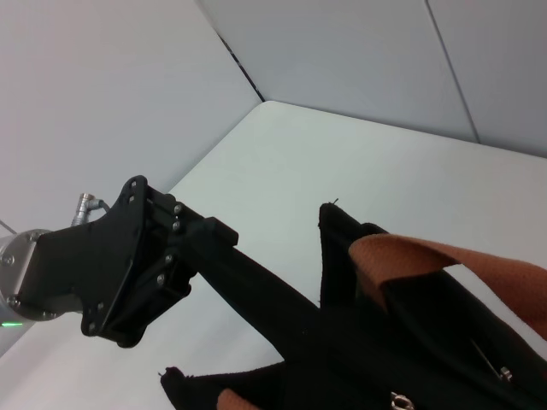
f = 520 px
Q: What's the z-distance of the surface at 449,108 from the camera?
A: The camera is 51.8 cm from the surface at 449,108.
Q: Compute the norm of the vector from the surface at 470,235 to the surface at 52,347.
A: Somewhere around 51.9 cm.
Q: How much distance separates the camera from the surface at 470,235?
A: I'd say 45.0 cm.
Q: How far back from the lens is the surface at 4,230?
A: Its depth is about 68.4 cm.
Q: Which has the larger depth value, the surface at 404,161 or the surface at 186,91?
A: The surface at 186,91, I'd say.
